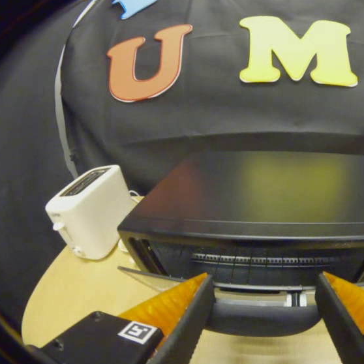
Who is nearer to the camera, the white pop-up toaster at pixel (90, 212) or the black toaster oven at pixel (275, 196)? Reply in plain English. In the depth comparison of the white pop-up toaster at pixel (90, 212) and the black toaster oven at pixel (275, 196), the closer one is the black toaster oven.
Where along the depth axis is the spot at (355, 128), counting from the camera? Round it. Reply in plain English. From the lens, the spot at (355, 128) is about 0.44 m away.
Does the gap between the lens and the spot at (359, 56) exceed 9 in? yep
